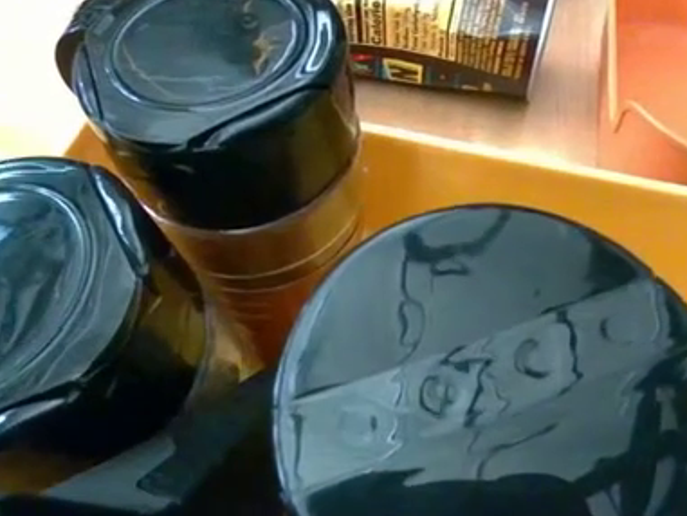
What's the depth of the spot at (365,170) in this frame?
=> It's roughly 16.5 cm from the lens.
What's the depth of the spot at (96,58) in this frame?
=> It's roughly 9.7 cm from the lens.
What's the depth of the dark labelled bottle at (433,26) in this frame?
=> It's roughly 22.2 cm from the lens.
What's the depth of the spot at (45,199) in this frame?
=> It's roughly 7.7 cm from the lens.
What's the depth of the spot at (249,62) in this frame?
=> It's roughly 9.6 cm from the lens.
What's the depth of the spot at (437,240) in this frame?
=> It's roughly 6.7 cm from the lens.
